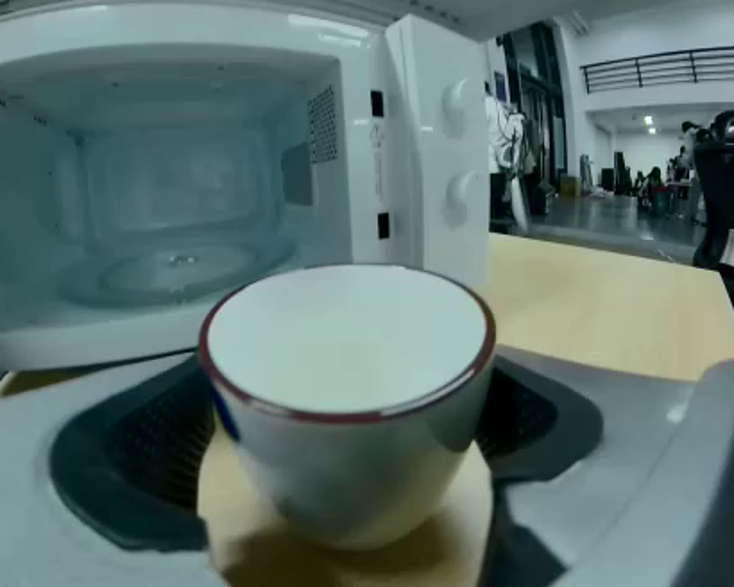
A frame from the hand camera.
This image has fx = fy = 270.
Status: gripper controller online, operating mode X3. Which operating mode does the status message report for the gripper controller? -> The reported operating mode is X3.
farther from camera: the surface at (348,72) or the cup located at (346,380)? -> The surface at (348,72)
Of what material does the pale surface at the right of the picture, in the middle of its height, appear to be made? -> Wood or a wood-like laminate.
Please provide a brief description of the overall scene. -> A white cup with a dark red rim is positioned between the jaws of a gripper, in front of an open, empty microwave oven on a pale tabletop. Behind it, a large indoor space with a railed upper level and various equipment is visible.
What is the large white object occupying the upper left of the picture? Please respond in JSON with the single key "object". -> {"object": "microwave oven"}
